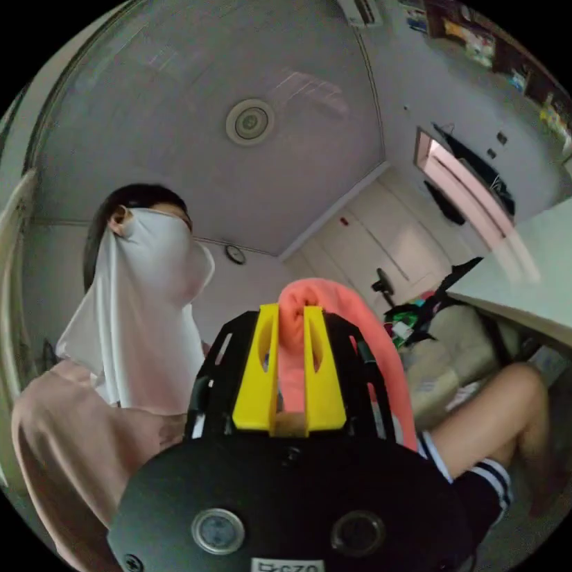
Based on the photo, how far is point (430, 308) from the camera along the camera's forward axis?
1.110 metres

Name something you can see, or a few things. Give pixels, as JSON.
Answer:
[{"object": "garment", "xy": [380, 335]}]

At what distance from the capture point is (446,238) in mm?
2760

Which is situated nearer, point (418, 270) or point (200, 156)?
point (200, 156)

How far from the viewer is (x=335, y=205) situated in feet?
12.466

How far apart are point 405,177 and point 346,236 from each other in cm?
170.8

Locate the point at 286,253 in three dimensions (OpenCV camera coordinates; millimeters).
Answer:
(12, -728, 4339)

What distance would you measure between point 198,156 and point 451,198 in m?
3.466

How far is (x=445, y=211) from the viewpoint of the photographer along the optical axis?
8.068 feet

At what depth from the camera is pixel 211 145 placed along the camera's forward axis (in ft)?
5.444

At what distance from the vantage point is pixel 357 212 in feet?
11.763

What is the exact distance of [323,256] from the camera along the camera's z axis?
3.942 m

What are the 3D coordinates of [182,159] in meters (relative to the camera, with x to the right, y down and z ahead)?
(-1.053, -1.291, 1.610)

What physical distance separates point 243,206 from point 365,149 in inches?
89.64

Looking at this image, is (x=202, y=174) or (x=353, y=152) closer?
(x=202, y=174)

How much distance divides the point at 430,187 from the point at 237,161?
2978 mm

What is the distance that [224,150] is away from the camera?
5.834ft
